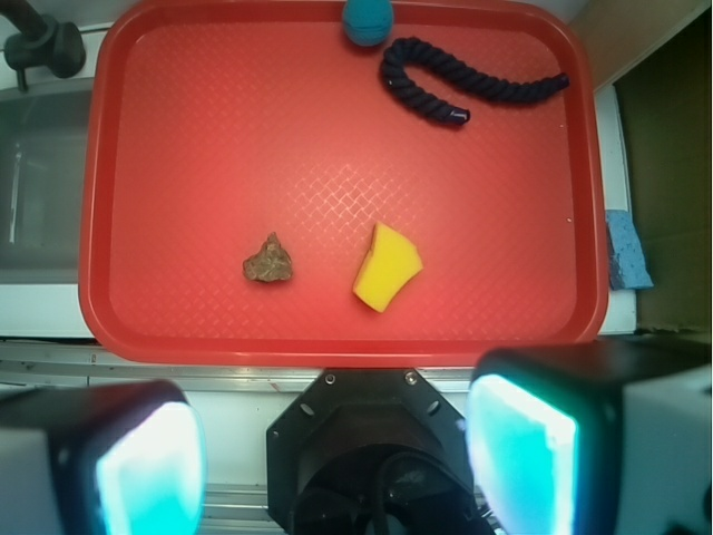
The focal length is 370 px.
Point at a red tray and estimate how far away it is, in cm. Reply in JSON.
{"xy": [333, 133], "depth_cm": 29.9}
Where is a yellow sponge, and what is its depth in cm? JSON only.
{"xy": [386, 268], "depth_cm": 26.2}
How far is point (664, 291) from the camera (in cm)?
27.1
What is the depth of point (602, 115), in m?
0.306
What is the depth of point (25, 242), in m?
0.294
